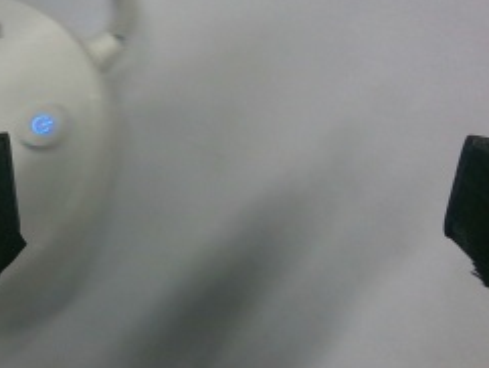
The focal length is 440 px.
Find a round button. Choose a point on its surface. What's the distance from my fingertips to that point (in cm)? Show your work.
Where the fingertips would meet: pixel (227, 162), depth ≈ 11.4 cm
Round button: pixel (43, 128), depth ≈ 14.1 cm
Ahead = object depth - fingertip depth = 14.1 - 11.4 = 2.7 cm
Right of the fingertips ≈ -5.7 cm
Down from the fingertips ≈ -0.9 cm
Distance = sqrt(ahead^2 + right^2 + down^2) = sqrt(2.7^2 + (-5.7)^2 + (-0.9)^2) = 6.4 cm
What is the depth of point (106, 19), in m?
0.195
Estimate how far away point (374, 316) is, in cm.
14.4
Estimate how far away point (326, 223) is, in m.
0.157
